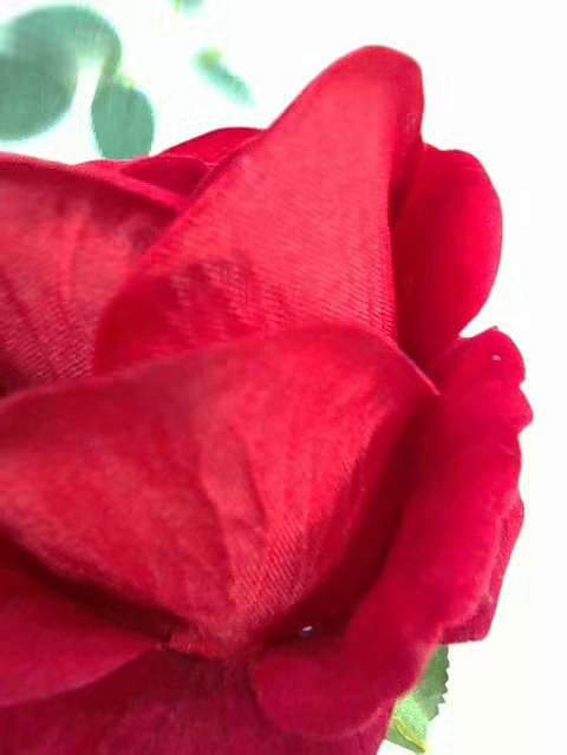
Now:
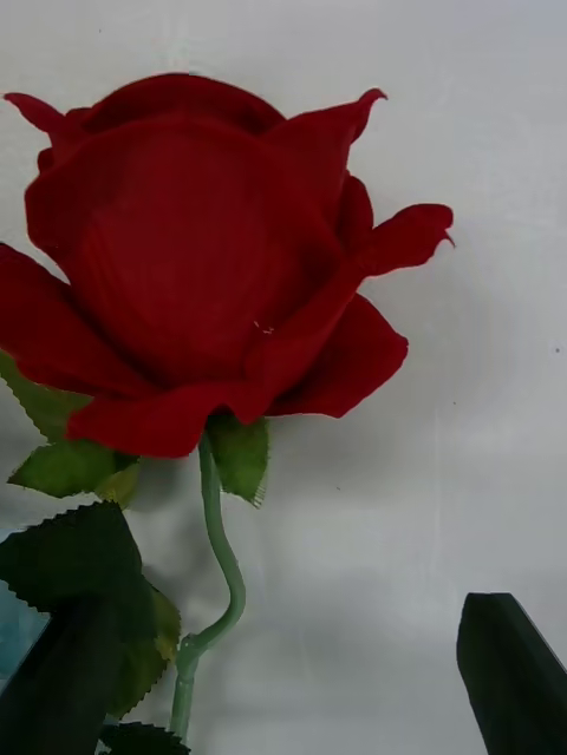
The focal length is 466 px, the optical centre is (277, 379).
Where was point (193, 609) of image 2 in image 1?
out of view
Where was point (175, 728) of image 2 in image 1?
out of view
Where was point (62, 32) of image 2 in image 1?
out of view
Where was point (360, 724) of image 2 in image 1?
out of view
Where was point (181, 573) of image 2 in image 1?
out of view
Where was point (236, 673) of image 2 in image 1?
out of view
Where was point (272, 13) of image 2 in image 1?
out of view
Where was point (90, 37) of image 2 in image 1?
out of view
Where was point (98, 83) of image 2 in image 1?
out of view
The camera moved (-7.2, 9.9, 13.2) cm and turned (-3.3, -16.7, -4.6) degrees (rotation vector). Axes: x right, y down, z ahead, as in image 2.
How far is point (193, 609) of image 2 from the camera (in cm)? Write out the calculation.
Match in image 1: out of view, so can't triangulate
Depth ≈ 15.1 cm
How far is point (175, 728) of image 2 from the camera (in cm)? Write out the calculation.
Match in image 1: out of view, so can't triangulate
Depth ≈ 15.4 cm
